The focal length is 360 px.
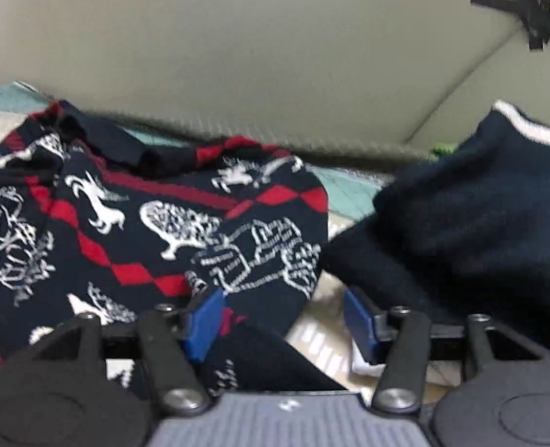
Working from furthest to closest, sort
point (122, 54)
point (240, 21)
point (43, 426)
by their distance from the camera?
point (122, 54)
point (240, 21)
point (43, 426)

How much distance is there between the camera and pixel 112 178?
0.33m

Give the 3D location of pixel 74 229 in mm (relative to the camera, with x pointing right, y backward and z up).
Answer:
(-146, -234, -6)

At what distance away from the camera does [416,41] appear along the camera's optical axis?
1.168ft

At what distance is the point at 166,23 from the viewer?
44.4cm

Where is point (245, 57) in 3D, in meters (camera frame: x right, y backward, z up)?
(-0.040, -0.437, 0.216)

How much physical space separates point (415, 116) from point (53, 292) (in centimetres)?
41.3

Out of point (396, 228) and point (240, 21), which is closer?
point (396, 228)

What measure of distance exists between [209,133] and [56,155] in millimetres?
206

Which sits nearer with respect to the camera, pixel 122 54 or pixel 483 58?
pixel 483 58

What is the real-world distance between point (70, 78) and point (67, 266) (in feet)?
1.68

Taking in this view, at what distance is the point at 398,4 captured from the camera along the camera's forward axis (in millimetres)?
339

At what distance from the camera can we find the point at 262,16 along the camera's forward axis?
1.312 ft

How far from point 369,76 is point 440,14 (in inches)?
4.61

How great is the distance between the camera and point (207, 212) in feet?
1.00

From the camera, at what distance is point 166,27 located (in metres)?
0.45

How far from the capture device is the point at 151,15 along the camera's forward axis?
0.44m

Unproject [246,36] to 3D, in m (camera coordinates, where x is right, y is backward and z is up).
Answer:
(-0.039, -0.422, 0.241)

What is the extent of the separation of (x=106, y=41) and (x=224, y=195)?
1.274 feet

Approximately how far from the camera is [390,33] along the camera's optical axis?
36.1cm

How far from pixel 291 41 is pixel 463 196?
0.990ft

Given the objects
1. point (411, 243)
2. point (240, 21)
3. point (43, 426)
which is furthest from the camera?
point (240, 21)

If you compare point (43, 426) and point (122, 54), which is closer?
point (43, 426)
